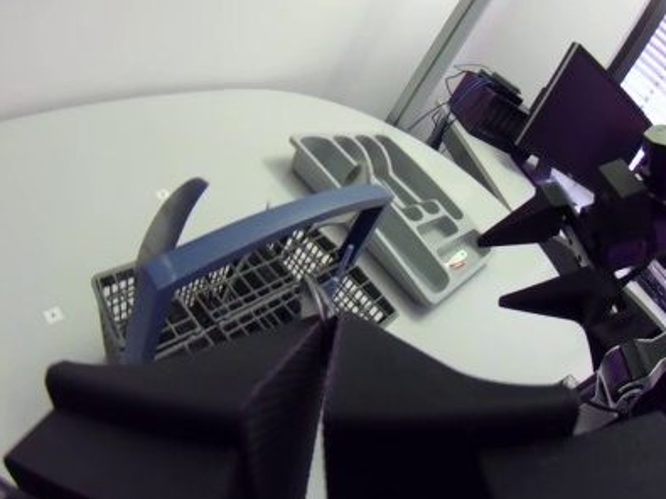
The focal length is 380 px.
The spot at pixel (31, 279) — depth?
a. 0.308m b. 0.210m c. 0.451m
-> a. 0.308m
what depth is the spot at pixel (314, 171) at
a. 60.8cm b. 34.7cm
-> a. 60.8cm
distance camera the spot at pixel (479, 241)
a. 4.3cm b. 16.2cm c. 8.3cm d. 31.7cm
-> d. 31.7cm
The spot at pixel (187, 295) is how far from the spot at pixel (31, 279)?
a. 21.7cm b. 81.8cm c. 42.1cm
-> a. 21.7cm
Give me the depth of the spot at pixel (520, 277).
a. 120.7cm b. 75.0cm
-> b. 75.0cm
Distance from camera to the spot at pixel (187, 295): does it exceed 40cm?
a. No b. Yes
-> a. No
